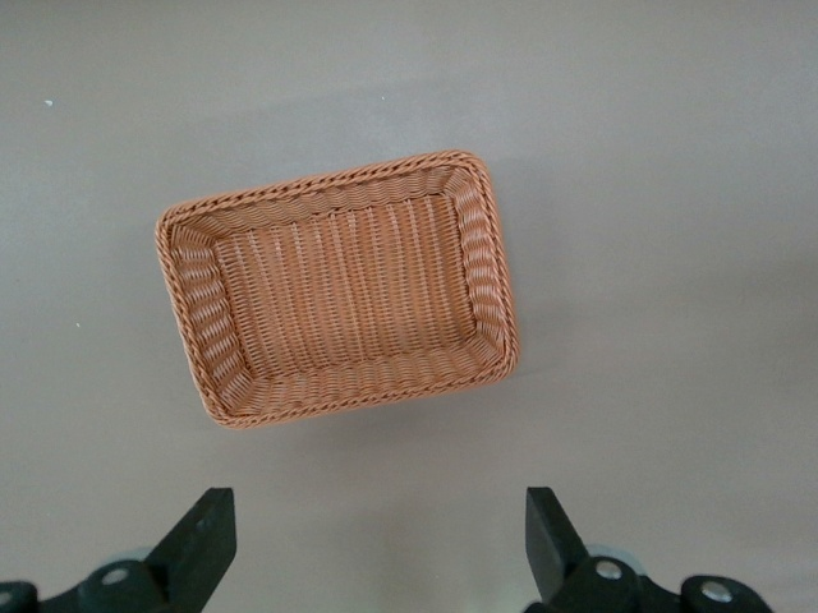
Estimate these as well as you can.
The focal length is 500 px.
<question>Could you estimate how far the brown wicker basket is from the camera in cm?</question>
<answer>56.1 cm.</answer>
<question>Looking at the brown wicker basket, how wide is it in cm?</question>
<answer>That'd be about 24.0 cm.</answer>
<question>Can u tell how long the brown wicker basket is
(in cm)</question>
<answer>Looks like 34.2 cm.</answer>
